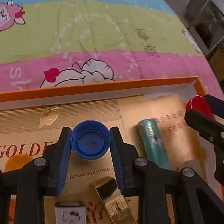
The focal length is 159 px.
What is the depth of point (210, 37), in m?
1.024
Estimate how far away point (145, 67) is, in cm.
20.5
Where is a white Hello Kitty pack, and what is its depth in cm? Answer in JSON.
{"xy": [71, 223], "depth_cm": 9.4}
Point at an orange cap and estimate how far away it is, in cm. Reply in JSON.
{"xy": [16, 164], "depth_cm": 11.1}
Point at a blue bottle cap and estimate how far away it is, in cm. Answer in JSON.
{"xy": [90, 141], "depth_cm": 12.0}
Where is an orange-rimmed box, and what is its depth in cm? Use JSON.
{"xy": [67, 91], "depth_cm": 13.8}
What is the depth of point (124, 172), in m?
0.074
